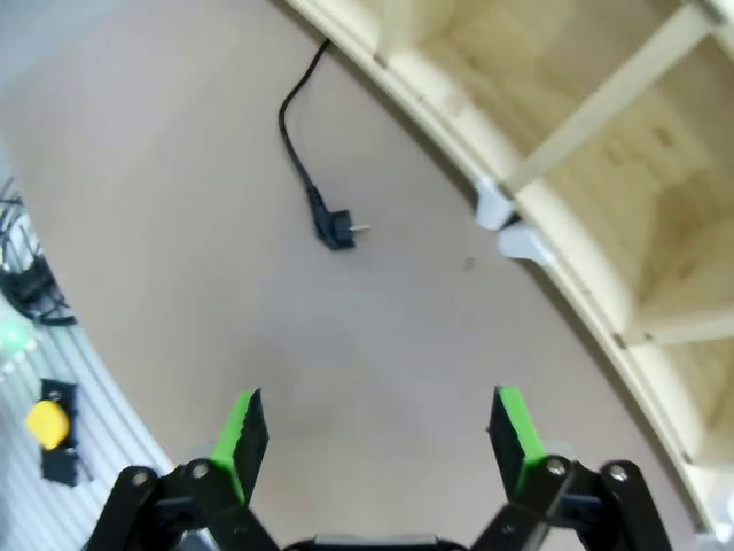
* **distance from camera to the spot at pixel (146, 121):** 40.2 centimetres
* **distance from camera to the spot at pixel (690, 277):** 31.2 centimetres
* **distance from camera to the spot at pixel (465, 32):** 40.2 centimetres
